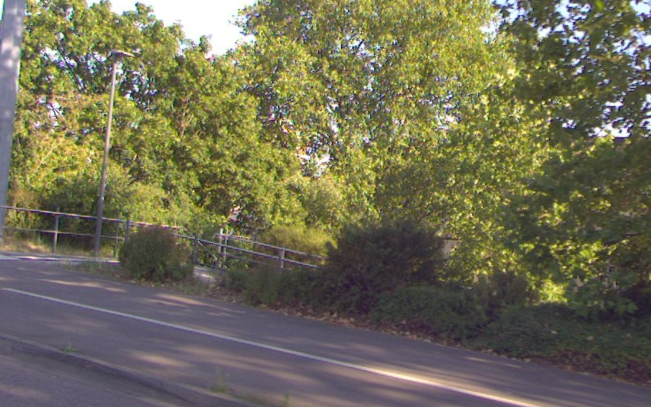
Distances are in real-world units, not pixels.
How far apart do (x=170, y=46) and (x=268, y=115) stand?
37.9ft

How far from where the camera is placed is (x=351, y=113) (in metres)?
42.8

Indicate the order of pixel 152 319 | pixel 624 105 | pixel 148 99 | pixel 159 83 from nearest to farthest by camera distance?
1. pixel 152 319
2. pixel 624 105
3. pixel 159 83
4. pixel 148 99

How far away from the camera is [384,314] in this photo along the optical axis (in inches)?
404

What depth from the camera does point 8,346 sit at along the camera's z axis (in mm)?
7628

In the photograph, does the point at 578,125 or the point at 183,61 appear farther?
the point at 183,61

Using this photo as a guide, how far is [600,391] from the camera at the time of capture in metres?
7.27

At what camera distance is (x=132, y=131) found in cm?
3012

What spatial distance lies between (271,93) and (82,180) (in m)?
22.0

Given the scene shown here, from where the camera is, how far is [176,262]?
13.2 m

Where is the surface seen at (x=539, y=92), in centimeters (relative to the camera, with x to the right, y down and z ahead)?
(287, -142, 990)

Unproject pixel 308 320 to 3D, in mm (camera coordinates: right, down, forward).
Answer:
(-213, 1565, 10480)

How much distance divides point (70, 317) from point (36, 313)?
1.57ft

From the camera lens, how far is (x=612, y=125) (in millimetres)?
9402

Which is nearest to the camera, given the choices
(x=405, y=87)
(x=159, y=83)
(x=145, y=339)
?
(x=145, y=339)

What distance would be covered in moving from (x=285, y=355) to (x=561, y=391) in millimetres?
2817

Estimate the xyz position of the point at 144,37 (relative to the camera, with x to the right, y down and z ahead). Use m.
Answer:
(-6.35, -5.65, 28.50)

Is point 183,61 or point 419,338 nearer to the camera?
point 419,338

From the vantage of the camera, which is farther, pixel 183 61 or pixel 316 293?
pixel 183 61

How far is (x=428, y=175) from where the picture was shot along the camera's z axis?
35.2 m

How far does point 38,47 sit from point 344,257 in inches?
735

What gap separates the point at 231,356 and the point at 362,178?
2788 cm

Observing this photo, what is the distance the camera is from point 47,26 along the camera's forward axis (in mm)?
27648
